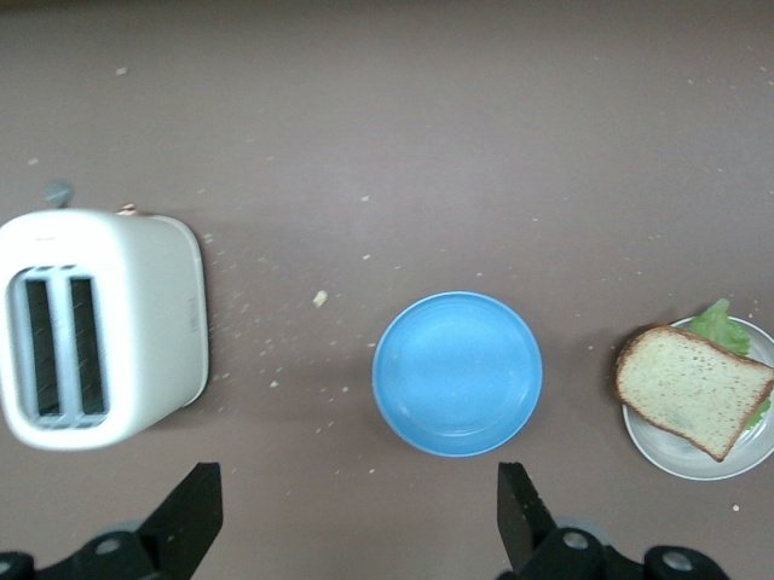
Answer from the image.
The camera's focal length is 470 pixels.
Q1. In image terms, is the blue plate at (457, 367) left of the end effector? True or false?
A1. False.

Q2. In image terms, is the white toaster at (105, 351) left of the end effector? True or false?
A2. True.

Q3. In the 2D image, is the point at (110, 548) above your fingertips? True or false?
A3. False.

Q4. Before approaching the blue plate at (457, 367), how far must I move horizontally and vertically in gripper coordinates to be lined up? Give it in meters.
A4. 0.091 right, then 0.062 down

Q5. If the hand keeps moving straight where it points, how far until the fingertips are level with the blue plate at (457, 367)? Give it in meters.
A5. 0.405

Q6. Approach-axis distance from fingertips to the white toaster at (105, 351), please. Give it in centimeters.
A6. 25.5

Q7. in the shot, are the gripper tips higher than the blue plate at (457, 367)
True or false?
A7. False.

